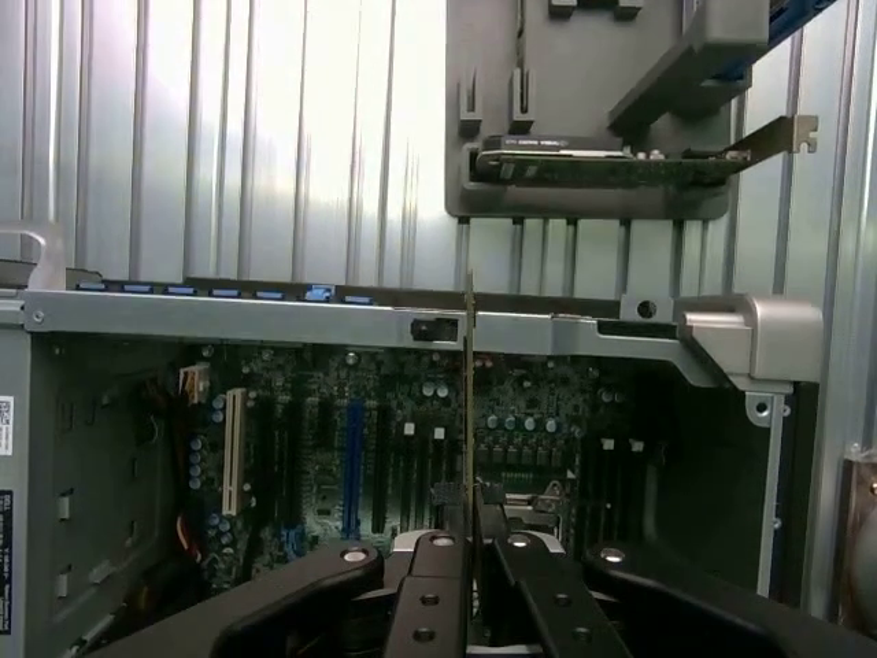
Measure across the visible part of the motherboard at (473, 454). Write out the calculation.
Physical size ≈ 31.4 cm
Edges: (188, 469), (645, 445)
Size in pixels = √((645 − 188)² + (469 − 445)²) = 458 px
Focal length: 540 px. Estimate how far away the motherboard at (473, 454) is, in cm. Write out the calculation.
Depth = focal length × physical size / size in pixels = 540 × 31.4 / 458 = 37.0 cm
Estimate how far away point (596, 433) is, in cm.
38.0
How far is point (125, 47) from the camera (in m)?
0.39
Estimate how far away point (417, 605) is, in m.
0.08
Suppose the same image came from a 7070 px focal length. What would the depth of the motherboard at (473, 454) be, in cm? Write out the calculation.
Depth = focal length × physical size / size in pixels = 7070 × 31.4 / 458 = 484.7 cm
